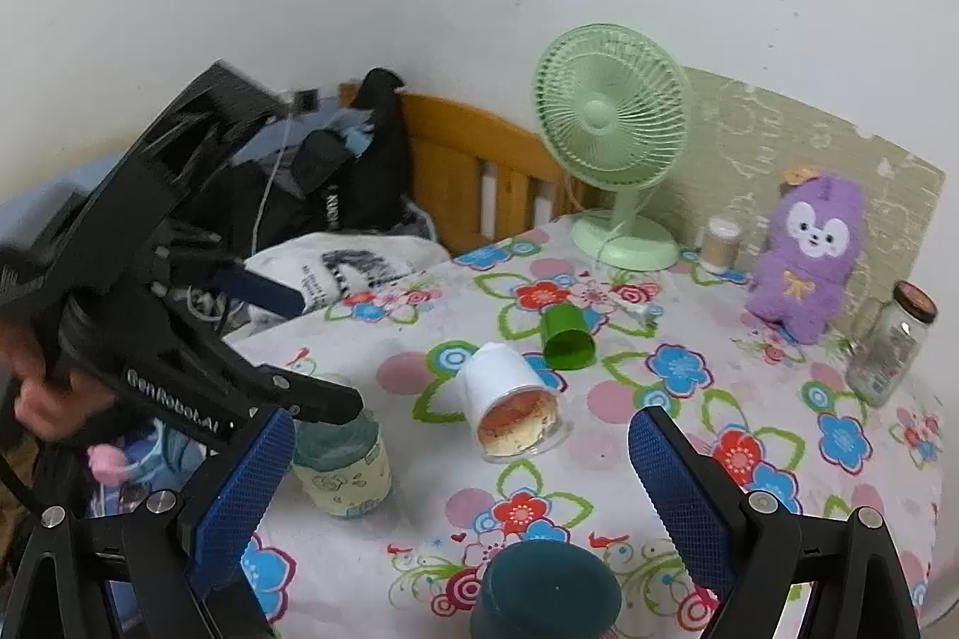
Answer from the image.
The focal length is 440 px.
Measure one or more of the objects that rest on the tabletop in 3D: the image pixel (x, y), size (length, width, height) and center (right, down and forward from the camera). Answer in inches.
white cup: [510, 412]; [3.0, 2.5, 2.8]; [0.9, 2.6, 13.8] in

